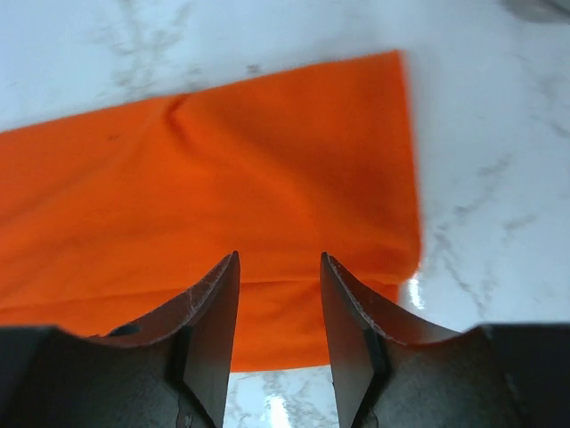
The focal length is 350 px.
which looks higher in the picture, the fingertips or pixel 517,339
The fingertips
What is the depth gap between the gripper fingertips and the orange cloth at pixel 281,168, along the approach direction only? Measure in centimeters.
About 7.5 centimeters
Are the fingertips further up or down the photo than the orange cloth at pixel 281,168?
Down
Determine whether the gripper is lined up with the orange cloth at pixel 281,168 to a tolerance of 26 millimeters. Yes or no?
Yes
